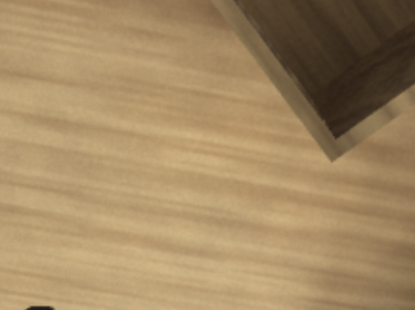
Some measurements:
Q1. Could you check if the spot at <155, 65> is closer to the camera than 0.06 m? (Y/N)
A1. N

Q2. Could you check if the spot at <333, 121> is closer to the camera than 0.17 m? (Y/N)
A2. Y

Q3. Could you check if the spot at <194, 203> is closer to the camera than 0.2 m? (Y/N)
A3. Y

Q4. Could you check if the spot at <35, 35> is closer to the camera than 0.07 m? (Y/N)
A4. N

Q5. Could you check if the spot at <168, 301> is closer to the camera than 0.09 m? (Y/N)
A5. N

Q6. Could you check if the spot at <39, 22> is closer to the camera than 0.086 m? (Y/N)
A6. N

